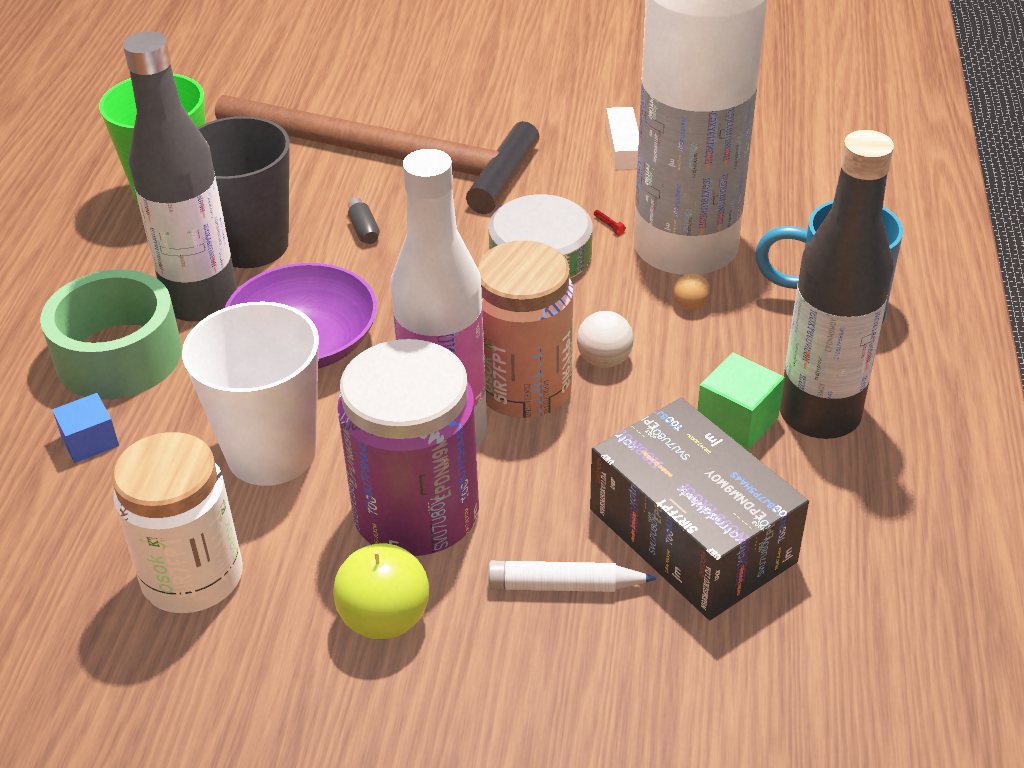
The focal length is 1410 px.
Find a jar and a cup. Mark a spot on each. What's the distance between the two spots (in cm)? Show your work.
Jar: pixel (526, 328), depth ≈ 96.7 cm
Cup: pixel (267, 415), depth ≈ 93.1 cm
Difference across the image ≈ 18.1 cm
Depth difference = 96.7 - 93.1 = 3.6 cm
Distance = √(difference across the image² + depth difference²) = √(18.1² + 3.6²) = 18.5 cm
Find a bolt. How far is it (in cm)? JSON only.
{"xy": [610, 222], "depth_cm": 119.5}
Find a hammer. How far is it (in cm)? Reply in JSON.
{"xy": [401, 143], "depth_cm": 126.1}
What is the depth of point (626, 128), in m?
1.276
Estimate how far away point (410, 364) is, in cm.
89.2
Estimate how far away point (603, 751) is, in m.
0.830
